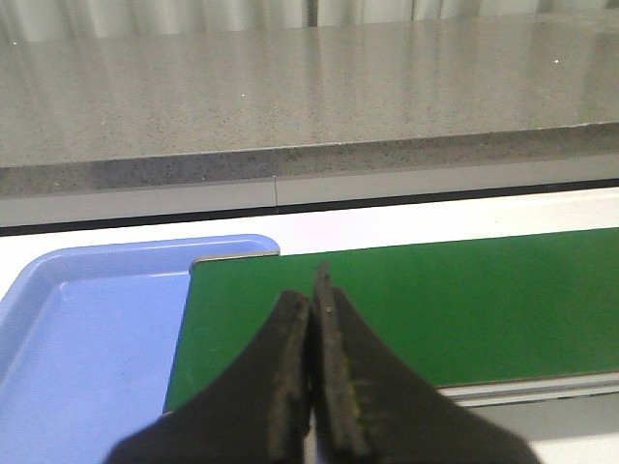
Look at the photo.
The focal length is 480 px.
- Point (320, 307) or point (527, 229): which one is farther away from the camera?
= point (527, 229)
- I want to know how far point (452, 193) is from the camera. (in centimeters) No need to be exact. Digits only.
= 61
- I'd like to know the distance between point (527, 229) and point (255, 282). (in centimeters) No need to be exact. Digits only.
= 34
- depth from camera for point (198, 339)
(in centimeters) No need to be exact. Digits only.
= 35
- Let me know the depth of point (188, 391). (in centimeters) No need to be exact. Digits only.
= 31
